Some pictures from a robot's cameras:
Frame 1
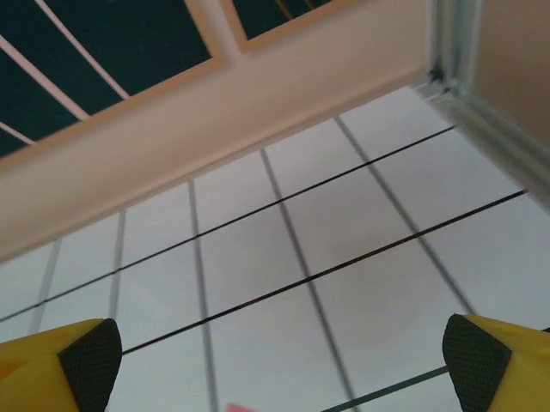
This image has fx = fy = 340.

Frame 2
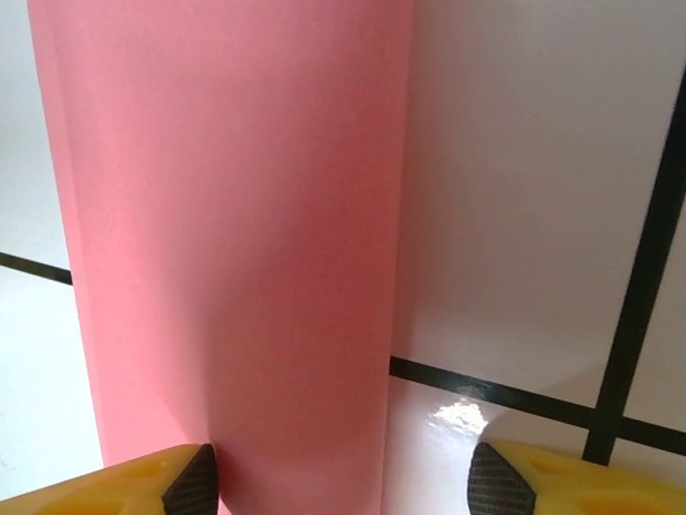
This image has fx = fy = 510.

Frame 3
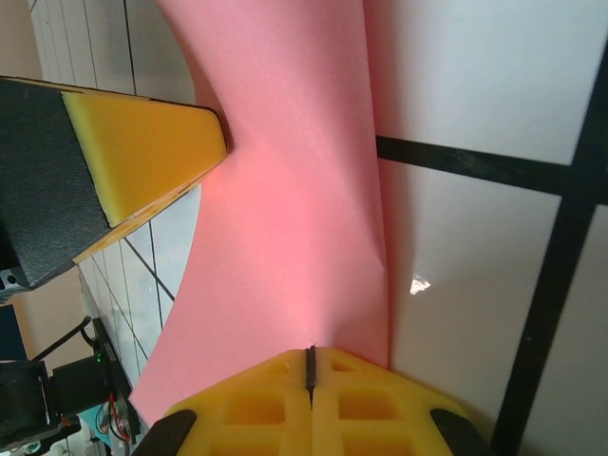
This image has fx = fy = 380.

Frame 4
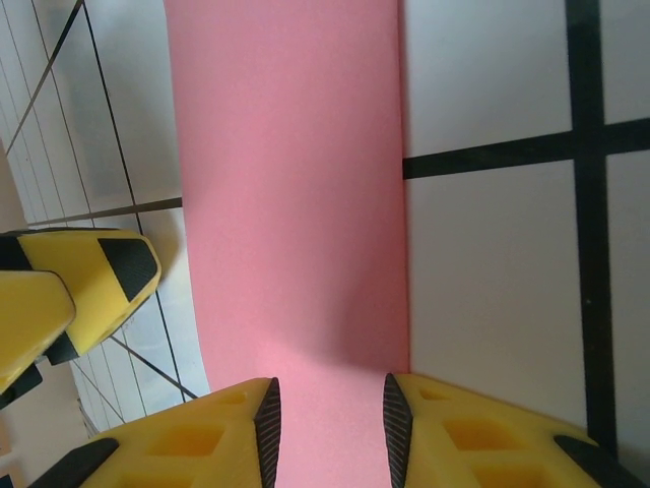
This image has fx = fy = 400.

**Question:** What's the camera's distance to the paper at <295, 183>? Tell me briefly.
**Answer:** Roughly 102 mm from the viewpoint.

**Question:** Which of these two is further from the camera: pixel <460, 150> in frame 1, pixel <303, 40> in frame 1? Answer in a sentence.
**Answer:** Pixel <303, 40> in frame 1 is further away.

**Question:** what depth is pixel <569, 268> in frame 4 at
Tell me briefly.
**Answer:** Looks like 61 mm.

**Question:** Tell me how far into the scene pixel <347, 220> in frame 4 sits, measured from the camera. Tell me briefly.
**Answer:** 91 mm from the camera.

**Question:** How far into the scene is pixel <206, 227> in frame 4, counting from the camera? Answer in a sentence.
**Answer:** Its depth is about 145 mm.

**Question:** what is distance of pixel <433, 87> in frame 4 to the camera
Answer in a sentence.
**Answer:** It's 69 mm away.

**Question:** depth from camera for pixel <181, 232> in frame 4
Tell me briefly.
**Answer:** Close to 167 mm.

